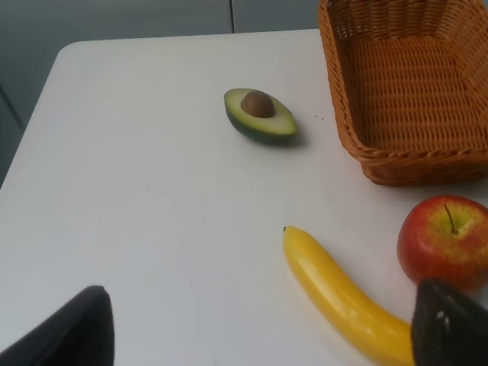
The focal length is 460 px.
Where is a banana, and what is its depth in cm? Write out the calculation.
Position in the image: (377, 333)
Endpoints: (328, 319), (357, 287)
Apparent span = √((357 − 328)² + (319 − 287)²) = 43 px
Physical span ≈ 3.5 cm
Depth = focal length × physical span ÷ apparent span = 460 × 3.5 ÷ 43 = 37.4 cm
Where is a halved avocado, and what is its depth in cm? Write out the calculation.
Position in the image: (275, 130)
Endpoints: (224, 99), (294, 134)
Apparent span = √((294 − 224)² + (134 − 99)²) = 78 px
Physical span ≈ 8.9 cm
Depth = focal length × physical span ÷ apparent span = 460 × 8.9 ÷ 78 = 52.5 cm
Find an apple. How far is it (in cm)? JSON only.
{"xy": [443, 236], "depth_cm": 36.0}
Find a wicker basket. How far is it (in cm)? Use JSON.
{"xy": [407, 60], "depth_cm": 57.8}
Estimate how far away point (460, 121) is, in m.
0.508
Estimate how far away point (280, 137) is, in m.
0.497
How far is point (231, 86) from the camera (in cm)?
58.7
